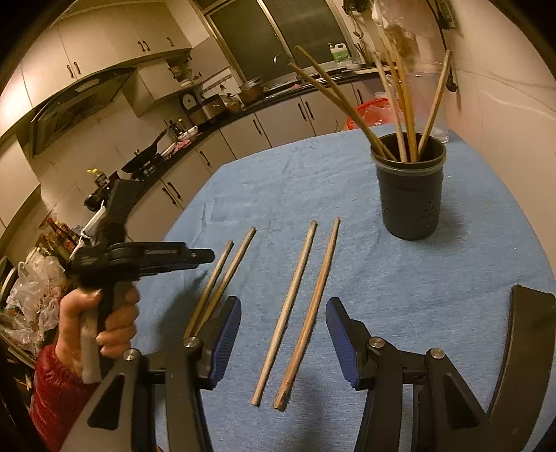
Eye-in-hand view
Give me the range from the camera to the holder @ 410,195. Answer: 16.7 centimetres
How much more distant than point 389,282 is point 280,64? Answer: 125.9 centimetres
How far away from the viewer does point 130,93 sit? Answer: 108.0 centimetres
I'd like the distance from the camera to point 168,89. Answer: 123.2 centimetres
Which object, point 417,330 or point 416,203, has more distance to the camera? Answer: Point 416,203
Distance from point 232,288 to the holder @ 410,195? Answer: 23.0 centimetres
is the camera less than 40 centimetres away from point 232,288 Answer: Yep
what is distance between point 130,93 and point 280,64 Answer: 136.0 centimetres
